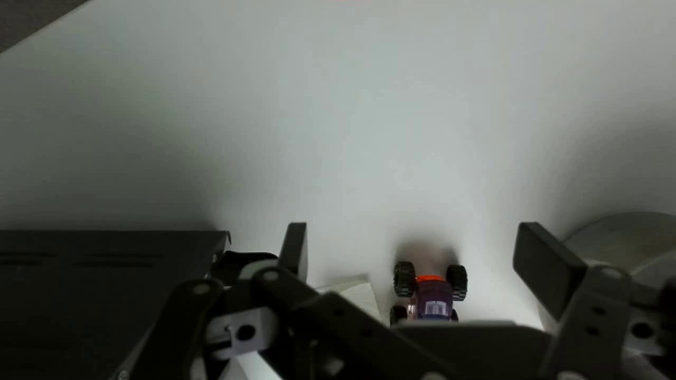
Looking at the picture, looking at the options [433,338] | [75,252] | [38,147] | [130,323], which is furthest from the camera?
[38,147]

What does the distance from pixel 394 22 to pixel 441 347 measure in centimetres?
21.6

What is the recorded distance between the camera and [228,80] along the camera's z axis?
0.268m

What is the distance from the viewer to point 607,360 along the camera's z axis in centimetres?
7.4

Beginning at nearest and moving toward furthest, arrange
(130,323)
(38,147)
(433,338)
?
(433,338) < (130,323) < (38,147)

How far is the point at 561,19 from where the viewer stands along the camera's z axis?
0.797 ft

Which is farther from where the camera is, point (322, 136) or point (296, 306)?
point (322, 136)

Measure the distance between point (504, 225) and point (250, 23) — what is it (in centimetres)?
23.2

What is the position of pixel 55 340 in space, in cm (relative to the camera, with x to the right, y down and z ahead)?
(-12.5, 6.6, 17.1)

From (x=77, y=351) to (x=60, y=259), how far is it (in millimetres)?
96

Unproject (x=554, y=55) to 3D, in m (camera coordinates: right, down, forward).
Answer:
(0.139, -0.088, 0.250)

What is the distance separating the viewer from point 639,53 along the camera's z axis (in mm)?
248

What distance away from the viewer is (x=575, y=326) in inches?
3.39

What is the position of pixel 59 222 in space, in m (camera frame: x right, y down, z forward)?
(-0.228, 0.026, 0.316)

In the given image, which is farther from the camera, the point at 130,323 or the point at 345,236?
the point at 345,236

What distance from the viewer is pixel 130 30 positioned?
0.855 feet

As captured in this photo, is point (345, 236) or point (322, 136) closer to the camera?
point (322, 136)

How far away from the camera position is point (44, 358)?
0.161 meters

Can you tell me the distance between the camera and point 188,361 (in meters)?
0.082

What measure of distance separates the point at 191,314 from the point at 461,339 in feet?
0.216

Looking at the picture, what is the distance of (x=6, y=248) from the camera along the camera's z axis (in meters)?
0.250

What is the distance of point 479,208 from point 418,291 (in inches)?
3.04

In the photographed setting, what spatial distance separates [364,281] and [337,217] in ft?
0.199
